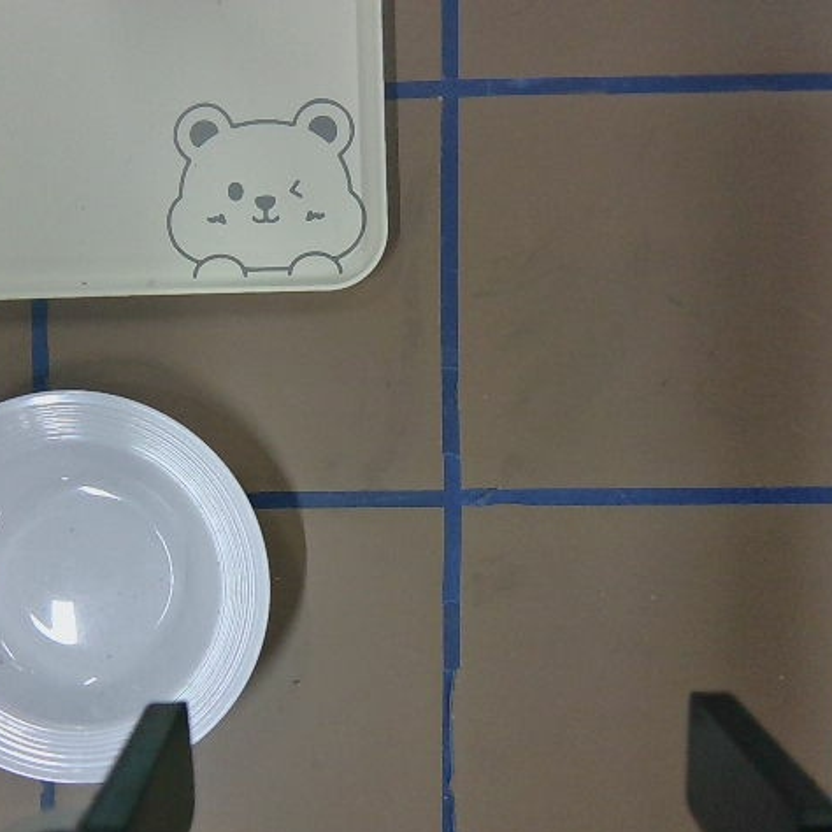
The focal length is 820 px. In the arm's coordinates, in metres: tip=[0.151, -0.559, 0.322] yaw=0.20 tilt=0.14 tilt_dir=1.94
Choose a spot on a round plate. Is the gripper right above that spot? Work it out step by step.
Round plate: pixel (76, 569)
Where the gripper would land: (411, 535)
Offset right in the picture ≈ -0.199 m
Offset up in the picture ≈ -0.016 m
Picture right, in the arm's axes = (cos(yaw), sin(yaw)) = (cos(0.20), sin(0.20)) = (0.980, 0.199)
Picture up, in the arm's axes = (-sin(yaw), cos(yaw)) = (-0.199, 0.980)
Move = offset right × picture right + offset up × picture up = -0.199 × (0.980, 0.199) + (-0.016) × (-0.199, 0.980) = (-0.192, -0.055) m
New position = tip + move = (0.151, -0.559) + (-0.192, -0.055) = (-0.041, -0.614) m
Length of the move = √((-0.192)² + (-0.055)²) = 0.200 m
Lined up (within 0.02 m)? 0.200 ≥ 0.02, so no
